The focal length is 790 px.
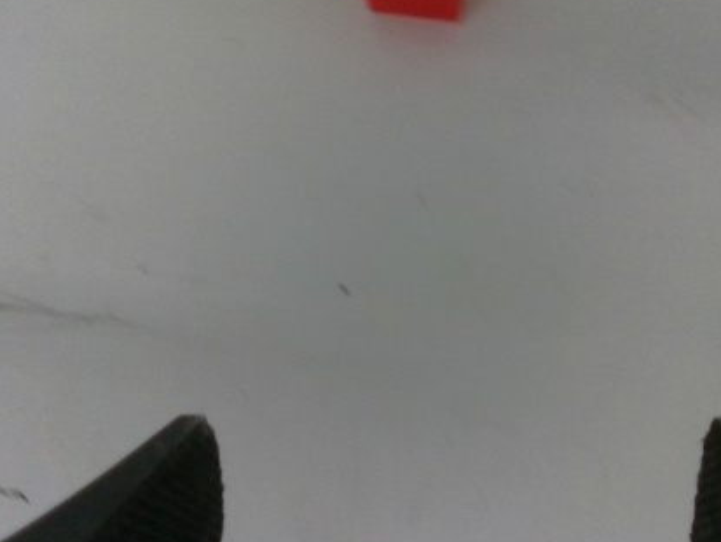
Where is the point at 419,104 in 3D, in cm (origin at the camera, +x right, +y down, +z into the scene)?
(3.2, -8.9, 42.1)

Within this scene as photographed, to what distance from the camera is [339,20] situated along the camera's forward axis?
44.9 centimetres

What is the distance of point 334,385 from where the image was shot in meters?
0.38

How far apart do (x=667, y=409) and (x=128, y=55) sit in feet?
1.15

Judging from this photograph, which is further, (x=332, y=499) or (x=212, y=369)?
(x=212, y=369)

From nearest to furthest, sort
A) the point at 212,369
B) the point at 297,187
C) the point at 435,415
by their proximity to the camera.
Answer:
the point at 435,415 < the point at 212,369 < the point at 297,187

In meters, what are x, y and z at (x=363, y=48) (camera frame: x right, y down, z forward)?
(0.002, -0.124, 0.440)

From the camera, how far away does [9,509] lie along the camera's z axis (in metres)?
0.38

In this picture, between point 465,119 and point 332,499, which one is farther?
point 465,119

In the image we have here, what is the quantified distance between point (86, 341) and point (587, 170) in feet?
0.87

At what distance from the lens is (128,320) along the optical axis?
0.41 metres

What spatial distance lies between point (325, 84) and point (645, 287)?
0.20m

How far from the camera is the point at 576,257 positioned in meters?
0.38

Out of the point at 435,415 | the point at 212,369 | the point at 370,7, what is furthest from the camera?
the point at 370,7

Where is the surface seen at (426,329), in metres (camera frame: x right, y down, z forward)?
(0.032, 0.028, 0.376)

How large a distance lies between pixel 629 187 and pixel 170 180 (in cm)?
23.9

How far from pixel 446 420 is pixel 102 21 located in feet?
1.02

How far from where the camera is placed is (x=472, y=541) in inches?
13.43

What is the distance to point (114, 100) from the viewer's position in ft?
1.49

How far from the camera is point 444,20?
0.44 metres

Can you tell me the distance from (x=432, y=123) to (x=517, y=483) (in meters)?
0.19

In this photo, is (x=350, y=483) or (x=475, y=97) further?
(x=475, y=97)

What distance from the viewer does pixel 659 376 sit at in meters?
0.35
